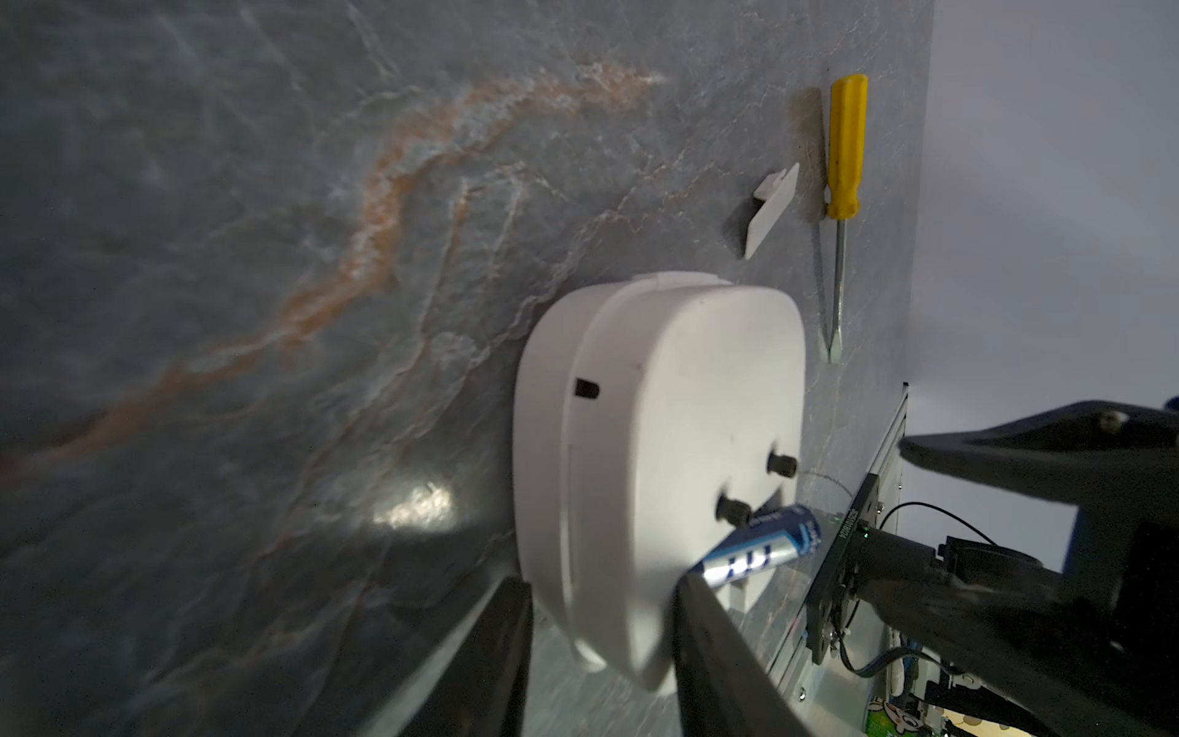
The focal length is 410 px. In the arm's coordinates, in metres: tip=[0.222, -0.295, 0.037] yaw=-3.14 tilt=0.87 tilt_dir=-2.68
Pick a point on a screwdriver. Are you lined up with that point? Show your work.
Screwdriver: at (843, 160)
Where the gripper would land if lowered straight down: (595, 598)
Error right in the image: about 0.199 m
Error up in the image: about 0.137 m
Image right, in the arm's axes = (cos(yaw), sin(yaw)) = (cos(-3.14), sin(-3.14)) = (-1.000, -0.002)
Image up, in the arm's axes = (-sin(yaw), cos(yaw)) = (0.002, -1.000)
Move = error right * image right + error up * image up = 0.199 * (-1.000, -0.002) + 0.137 * (0.002, -1.000) = (-0.199, -0.137) m
New position = tip + move = (0.222, -0.295) + (-0.199, -0.137) = (0.023, -0.432) m
Length of the move = sqrt((-0.199)^2 + (-0.137)^2) = 0.242 m
Lined up (within 0.02 m)? 0.242 >= 0.02, so no
